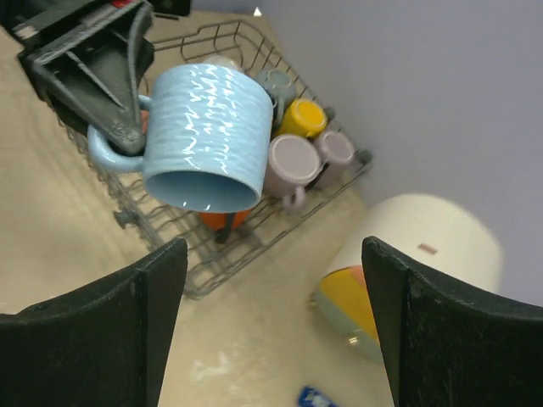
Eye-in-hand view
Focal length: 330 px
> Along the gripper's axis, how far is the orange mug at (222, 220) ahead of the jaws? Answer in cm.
24.0 cm
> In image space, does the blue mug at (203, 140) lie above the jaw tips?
Yes
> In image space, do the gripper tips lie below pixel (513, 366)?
No
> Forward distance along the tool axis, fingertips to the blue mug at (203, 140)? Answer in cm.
9.3 cm
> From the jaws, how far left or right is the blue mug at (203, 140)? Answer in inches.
1.9 in to the left
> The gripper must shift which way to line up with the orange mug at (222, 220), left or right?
Left
